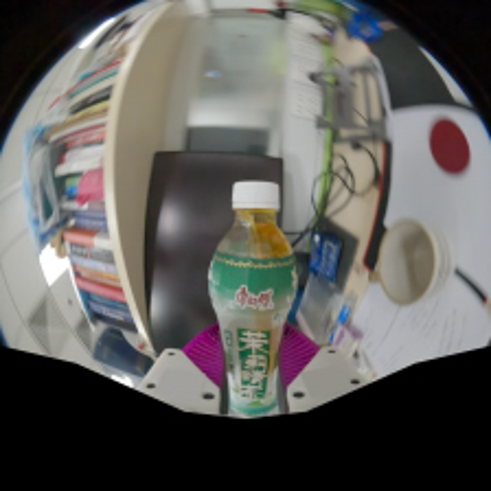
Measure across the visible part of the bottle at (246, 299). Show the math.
Real span ≈ 4.6 cm
Edges: (211, 299), (292, 299)
Span in the image = 292 − 211 = 81 px
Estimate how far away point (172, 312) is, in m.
0.43
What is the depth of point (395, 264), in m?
0.18
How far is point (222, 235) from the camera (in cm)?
42.8
